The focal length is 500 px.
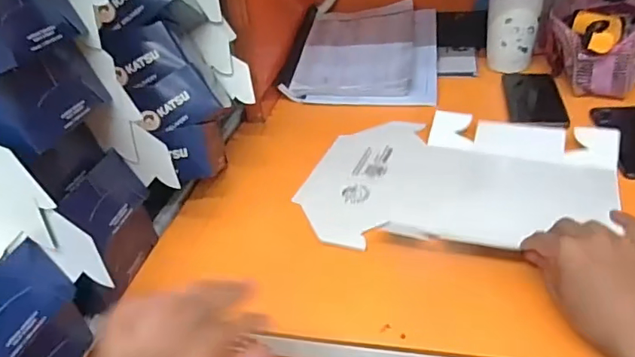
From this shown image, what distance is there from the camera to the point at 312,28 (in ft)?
3.152

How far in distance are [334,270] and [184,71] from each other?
264 millimetres

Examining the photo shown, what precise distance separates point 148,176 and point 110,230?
67mm

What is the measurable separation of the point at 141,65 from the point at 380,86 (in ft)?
1.241

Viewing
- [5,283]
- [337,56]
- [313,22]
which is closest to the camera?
[5,283]

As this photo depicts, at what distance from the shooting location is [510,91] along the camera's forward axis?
2.755ft

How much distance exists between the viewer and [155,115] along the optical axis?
21.21 inches

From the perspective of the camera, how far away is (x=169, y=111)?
543 millimetres

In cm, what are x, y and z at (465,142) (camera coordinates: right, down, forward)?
(19.5, -4.7, 66.2)

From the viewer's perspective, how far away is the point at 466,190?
1.882 feet

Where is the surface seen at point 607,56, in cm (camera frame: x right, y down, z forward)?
(40.0, -16.8, 69.5)

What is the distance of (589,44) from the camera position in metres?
0.679

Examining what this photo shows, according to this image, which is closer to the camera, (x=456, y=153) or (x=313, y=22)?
(x=456, y=153)

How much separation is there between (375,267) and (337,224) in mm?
80

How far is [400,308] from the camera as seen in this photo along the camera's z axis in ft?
1.448

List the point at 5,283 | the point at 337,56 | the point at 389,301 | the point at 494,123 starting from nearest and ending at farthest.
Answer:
1. the point at 5,283
2. the point at 389,301
3. the point at 494,123
4. the point at 337,56

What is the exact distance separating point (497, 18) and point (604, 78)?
0.185m

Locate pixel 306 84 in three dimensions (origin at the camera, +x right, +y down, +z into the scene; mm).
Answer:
(-18, -149, 799)

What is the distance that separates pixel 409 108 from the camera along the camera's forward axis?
0.744 meters

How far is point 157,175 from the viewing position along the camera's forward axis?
50.4cm

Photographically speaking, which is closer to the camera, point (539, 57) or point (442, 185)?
point (442, 185)

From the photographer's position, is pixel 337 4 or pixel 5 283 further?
pixel 337 4
